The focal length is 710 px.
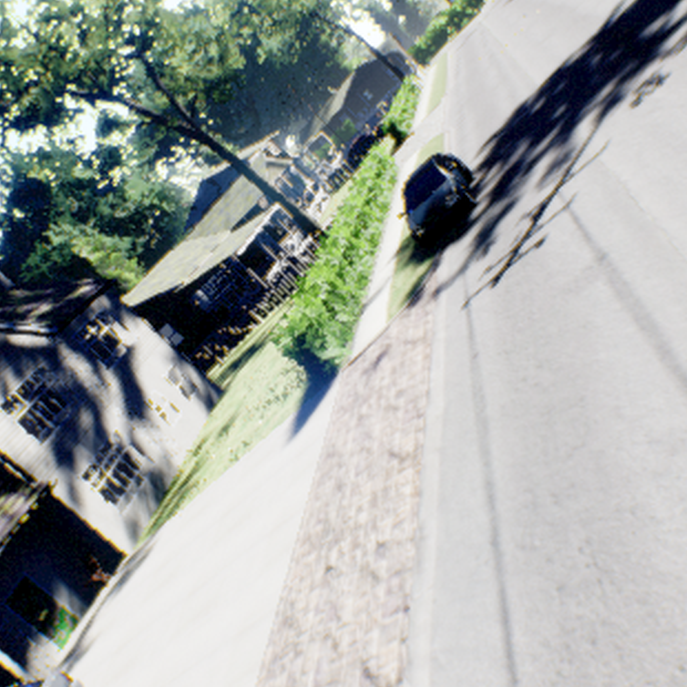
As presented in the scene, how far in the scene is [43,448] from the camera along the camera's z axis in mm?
22745

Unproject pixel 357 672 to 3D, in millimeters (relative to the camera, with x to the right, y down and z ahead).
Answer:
(124, 3860, 8845)

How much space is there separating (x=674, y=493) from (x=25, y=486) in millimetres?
19908

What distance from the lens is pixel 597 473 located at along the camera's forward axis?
8.05 m

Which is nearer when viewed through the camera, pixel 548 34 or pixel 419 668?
pixel 419 668

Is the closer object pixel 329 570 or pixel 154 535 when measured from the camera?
pixel 329 570

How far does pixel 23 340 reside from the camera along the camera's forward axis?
24.9 metres

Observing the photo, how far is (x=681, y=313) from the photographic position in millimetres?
8922

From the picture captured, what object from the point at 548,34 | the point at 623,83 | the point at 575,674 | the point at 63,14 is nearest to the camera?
the point at 575,674

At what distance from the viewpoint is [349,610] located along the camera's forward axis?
9.96 meters

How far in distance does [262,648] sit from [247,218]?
46.2 metres

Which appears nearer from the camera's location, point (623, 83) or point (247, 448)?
point (623, 83)

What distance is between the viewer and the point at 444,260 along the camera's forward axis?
61.2ft

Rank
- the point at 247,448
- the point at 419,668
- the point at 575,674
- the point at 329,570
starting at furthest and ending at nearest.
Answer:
1. the point at 247,448
2. the point at 329,570
3. the point at 419,668
4. the point at 575,674

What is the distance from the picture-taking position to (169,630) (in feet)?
49.2

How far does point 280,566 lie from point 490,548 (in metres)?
5.42

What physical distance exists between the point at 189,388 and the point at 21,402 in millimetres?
8140

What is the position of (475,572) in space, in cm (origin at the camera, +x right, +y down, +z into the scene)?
(146, 256, 848)

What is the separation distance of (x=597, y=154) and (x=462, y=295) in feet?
13.7

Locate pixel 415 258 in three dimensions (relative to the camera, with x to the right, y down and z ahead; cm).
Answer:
(204, -258, 2089)

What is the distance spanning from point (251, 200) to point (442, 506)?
43170 mm

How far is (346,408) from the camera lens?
53.2 feet

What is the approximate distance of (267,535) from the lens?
14509 millimetres
